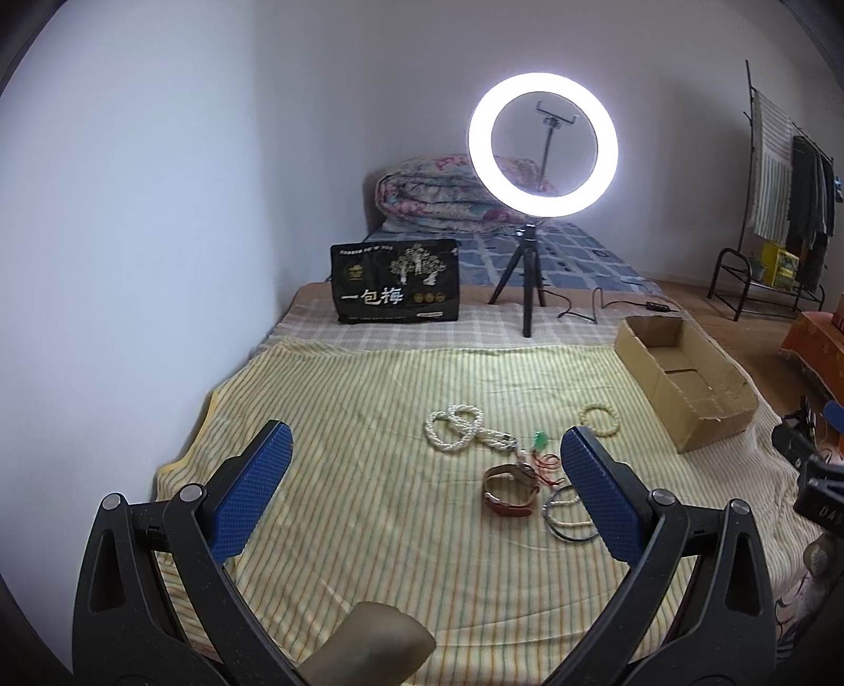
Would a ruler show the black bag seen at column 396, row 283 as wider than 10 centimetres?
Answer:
Yes.
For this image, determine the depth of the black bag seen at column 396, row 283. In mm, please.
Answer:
590 millimetres.
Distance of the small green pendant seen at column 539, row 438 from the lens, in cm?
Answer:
35.8 centimetres.
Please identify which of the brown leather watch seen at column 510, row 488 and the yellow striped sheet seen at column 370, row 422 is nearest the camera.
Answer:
The brown leather watch.
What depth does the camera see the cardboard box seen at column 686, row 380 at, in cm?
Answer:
41.5 centimetres.
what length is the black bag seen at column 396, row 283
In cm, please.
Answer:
23.7 centimetres.
